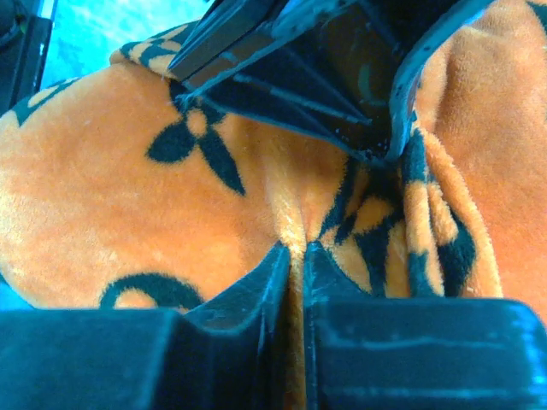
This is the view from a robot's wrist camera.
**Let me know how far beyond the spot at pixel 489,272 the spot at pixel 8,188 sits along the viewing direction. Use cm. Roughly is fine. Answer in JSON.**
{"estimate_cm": 5}

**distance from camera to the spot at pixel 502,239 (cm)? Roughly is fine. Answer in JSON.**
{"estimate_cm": 13}

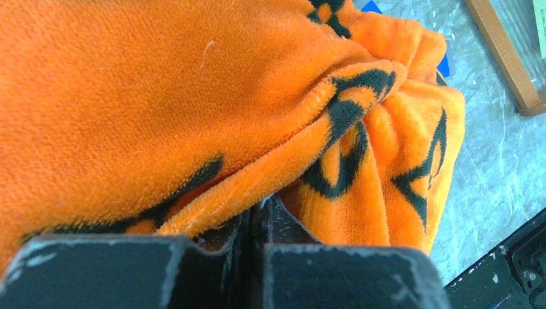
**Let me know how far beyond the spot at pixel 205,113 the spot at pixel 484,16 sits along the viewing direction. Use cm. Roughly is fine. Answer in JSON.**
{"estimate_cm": 25}

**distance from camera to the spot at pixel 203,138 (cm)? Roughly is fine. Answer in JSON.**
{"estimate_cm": 10}

